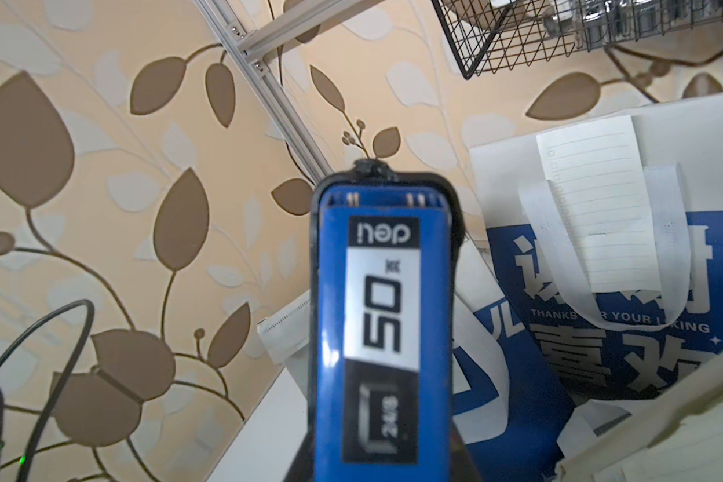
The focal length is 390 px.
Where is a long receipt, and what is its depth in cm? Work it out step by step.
Location: (588, 152)
Edge pixels: (583, 122), (619, 291)
Size in the image = √((619 − 583)² + (291 − 122)²) = 173 px
True size ≈ 13.8 cm
Depth = focal length × true size / size in the image = 390 × 13.8 / 173 = 31.1 cm
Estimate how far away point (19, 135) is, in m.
0.50
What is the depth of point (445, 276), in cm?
6.3
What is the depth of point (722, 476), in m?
0.21
